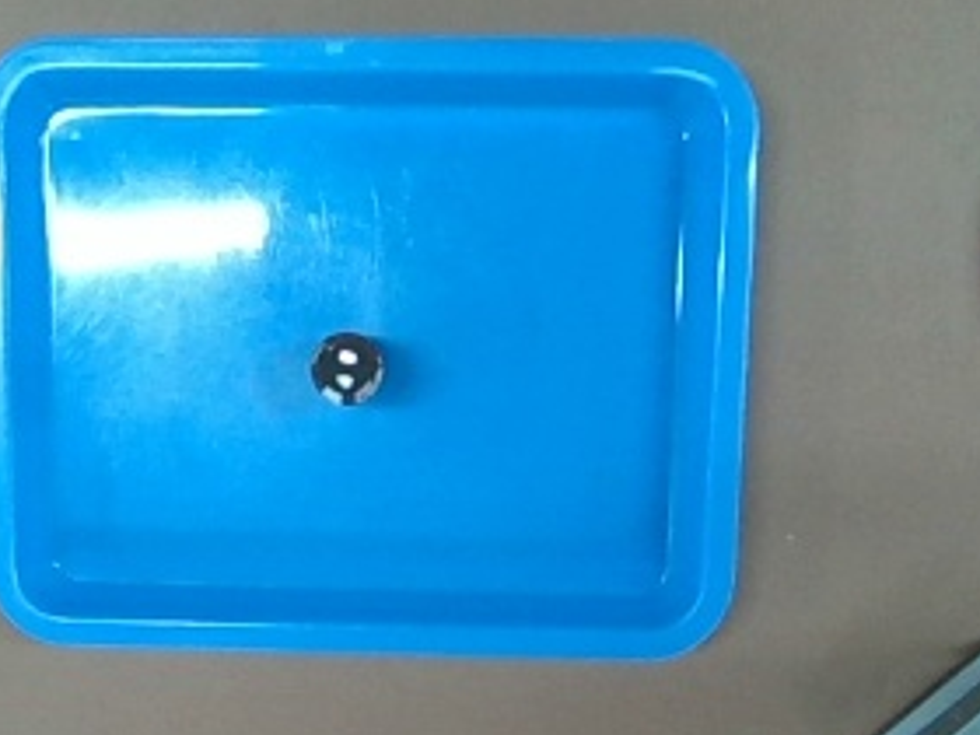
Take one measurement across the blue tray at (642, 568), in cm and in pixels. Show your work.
True size ≈ 26.7 cm
Edges: (360, 653), (368, 37)
Size in pixels = √((368 − 360)² + (653 − 37)²) = 616 px
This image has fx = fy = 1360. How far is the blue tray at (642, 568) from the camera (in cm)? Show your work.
Depth = focal length × true size / size in pixels = 1360 × 26.7 / 616 = 58.9 cm
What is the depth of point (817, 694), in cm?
63.5
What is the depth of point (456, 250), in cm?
60.9
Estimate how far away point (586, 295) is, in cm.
61.0
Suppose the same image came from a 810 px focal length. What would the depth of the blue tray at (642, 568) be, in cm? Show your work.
Depth = focal length × true size / size in pixels = 810 × 26.7 / 616 = 35.1 cm
